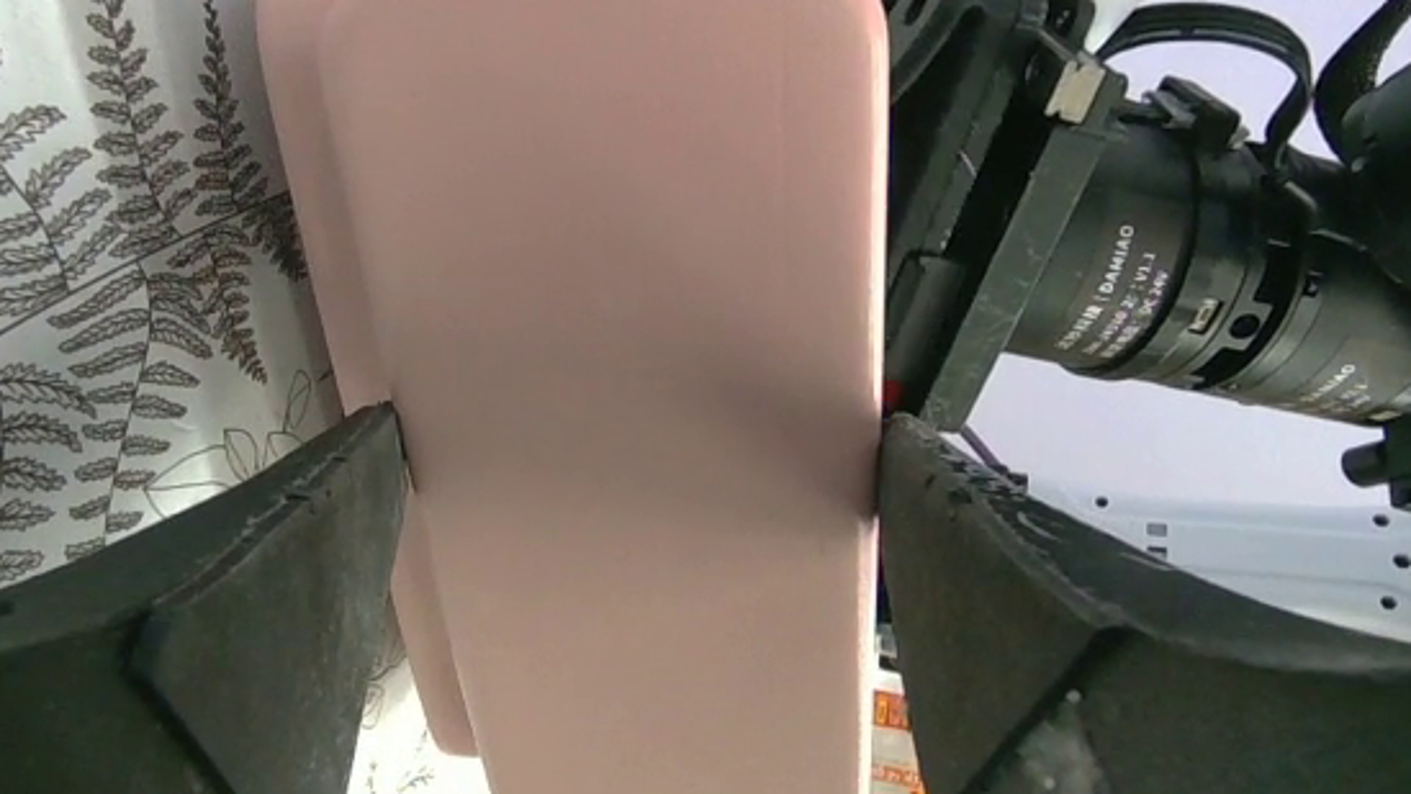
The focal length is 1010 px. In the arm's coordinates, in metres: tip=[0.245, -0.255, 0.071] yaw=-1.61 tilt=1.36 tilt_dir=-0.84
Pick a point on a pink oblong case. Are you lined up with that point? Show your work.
Pink oblong case: pixel (618, 322)
Spot straight below the gripper: (633, 437)
Offset right in the picture ≈ -0.014 m
Offset up in the picture ≈ 0.019 m
Picture right, in the arm's axes = (cos(yaw), sin(yaw)) = (cos(-1.61), sin(-1.61)) = (-0.039, -0.999)
Picture up, in the arm's axes = (-sin(yaw), cos(yaw)) = (0.999, -0.039)
Move = offset right · picture right + offset up · picture up = -0.014 · (-0.039, -0.999) + 0.019 · (0.999, -0.039) = (0.020, 0.013) m
Goal = tip + move = (0.245, -0.255) + (0.020, 0.013) = (0.265, -0.242) m
Distance to move = √(0.020² + 0.013²) = 0.024 m
Lined up (within 0.02 m)? 0.024 ≥ 0.02, so no
